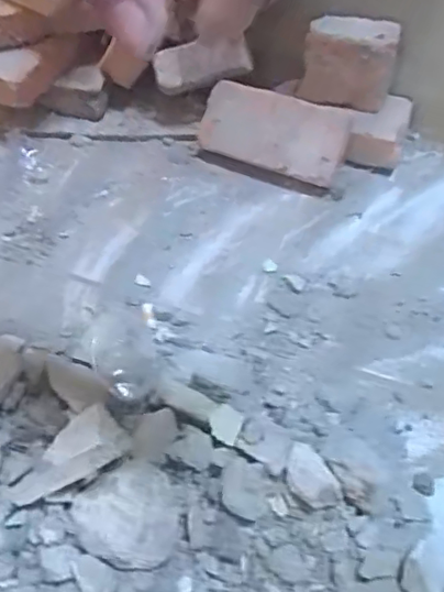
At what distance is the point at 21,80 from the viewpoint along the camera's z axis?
0.70 m

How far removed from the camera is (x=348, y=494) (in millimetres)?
470

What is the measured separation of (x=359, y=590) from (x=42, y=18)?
0.64 meters

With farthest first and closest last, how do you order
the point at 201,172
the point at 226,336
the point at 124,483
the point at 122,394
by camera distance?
the point at 201,172, the point at 226,336, the point at 122,394, the point at 124,483

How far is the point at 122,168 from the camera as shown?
0.77 meters

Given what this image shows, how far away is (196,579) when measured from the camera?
17.97 inches

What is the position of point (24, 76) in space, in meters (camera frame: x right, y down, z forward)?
(-0.220, -0.244, 0.706)

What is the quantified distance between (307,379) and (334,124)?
309 mm

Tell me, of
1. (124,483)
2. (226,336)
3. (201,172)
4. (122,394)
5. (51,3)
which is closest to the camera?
(124,483)

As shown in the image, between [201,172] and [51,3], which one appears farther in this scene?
[201,172]

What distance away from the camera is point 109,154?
31.01 inches

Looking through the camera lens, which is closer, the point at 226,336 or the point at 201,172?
the point at 226,336

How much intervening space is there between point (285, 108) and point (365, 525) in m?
0.47

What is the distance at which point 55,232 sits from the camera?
68.7cm

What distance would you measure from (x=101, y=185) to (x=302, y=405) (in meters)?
0.37

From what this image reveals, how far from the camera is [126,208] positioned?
2.368 feet

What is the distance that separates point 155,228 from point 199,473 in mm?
310

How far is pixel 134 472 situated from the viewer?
1.481 ft

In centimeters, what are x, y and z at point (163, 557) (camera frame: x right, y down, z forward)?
(-4.2, 18.6, 44.1)

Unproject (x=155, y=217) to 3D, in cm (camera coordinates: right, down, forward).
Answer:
(-7.5, -8.9, 71.4)

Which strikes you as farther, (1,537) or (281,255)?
(281,255)

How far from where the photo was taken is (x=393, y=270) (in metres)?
0.68

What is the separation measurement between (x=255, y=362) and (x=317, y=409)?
7.3cm
